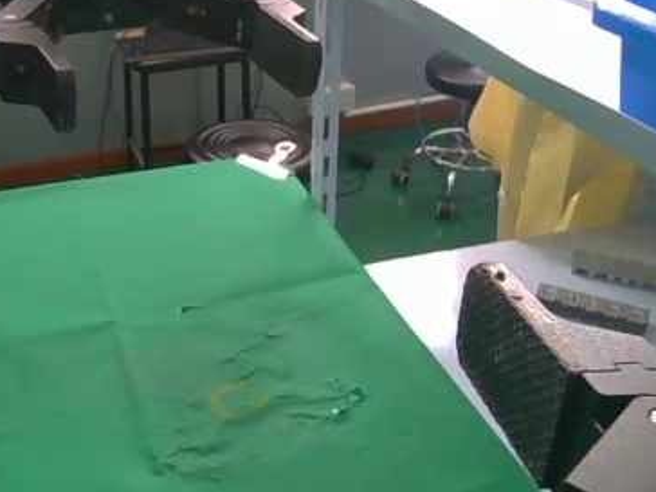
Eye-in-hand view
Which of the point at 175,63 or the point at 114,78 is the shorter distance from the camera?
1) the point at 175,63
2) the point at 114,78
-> 1
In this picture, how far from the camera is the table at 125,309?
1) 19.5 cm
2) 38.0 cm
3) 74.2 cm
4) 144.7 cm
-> 3
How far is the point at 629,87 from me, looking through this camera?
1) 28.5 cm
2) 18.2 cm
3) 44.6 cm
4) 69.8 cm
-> 3
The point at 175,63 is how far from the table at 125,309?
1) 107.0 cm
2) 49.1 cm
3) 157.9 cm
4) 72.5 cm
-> 3
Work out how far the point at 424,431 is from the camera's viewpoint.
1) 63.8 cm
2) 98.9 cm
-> 1
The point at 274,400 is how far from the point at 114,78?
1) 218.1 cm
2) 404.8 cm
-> 1
